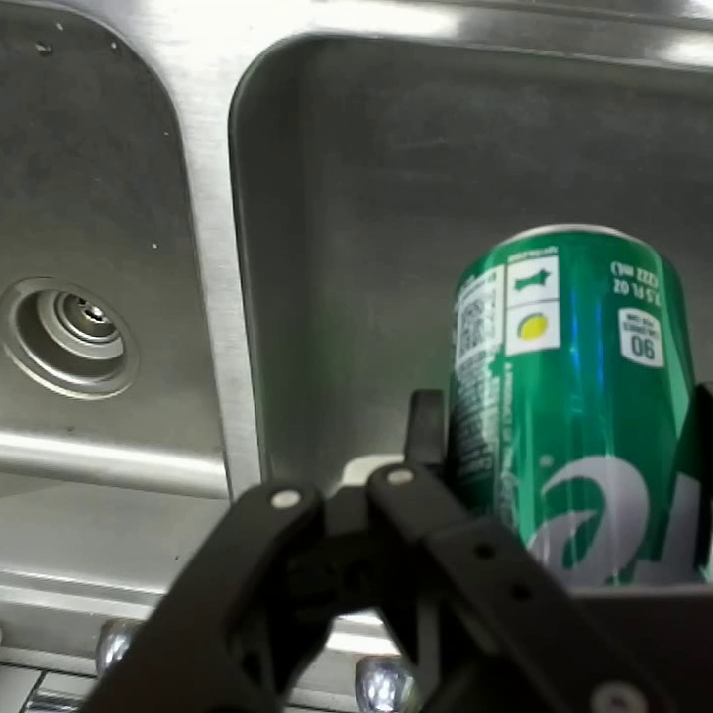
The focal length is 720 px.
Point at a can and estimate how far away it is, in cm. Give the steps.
Pixel: (575, 396)
Endpoints: (450, 417), (692, 399)
Span in pixels = sqrt((692 - 450)**2 + (417 - 399)**2) = 243 px
Actual span ~ 5.0 cm
Distance from the camera = focal length * actual span / span in pixels = 720 * 5.0 / 243 = 14.8 cm
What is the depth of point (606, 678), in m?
0.07
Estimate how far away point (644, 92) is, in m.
0.41
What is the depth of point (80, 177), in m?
0.49
